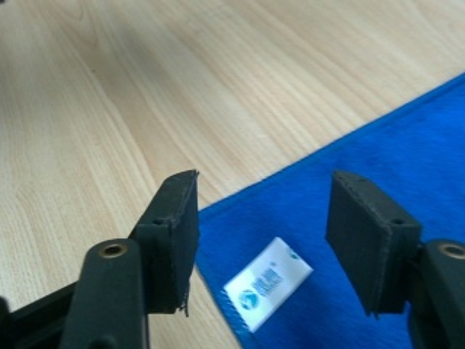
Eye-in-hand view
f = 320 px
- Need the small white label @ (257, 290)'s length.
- 3.5 cm
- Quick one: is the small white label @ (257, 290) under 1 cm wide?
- No
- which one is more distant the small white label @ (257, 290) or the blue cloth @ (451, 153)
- The blue cloth
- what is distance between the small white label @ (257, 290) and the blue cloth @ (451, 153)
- 13.0 cm
